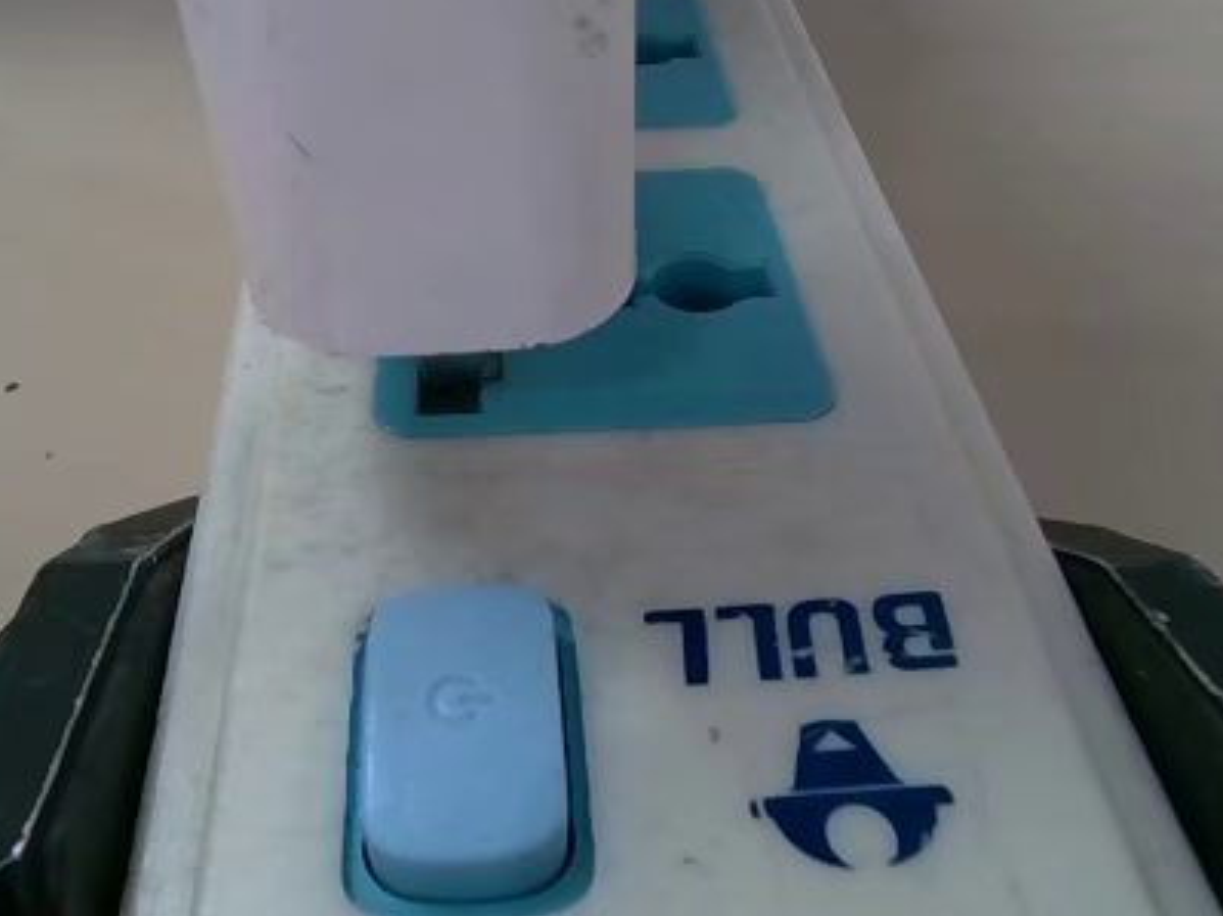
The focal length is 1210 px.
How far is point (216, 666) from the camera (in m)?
0.07
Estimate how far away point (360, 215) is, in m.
0.07
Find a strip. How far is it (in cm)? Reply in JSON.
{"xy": [804, 583], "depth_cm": 7.2}
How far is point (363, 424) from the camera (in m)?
0.08
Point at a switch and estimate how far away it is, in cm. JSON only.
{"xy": [461, 742], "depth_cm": 6.5}
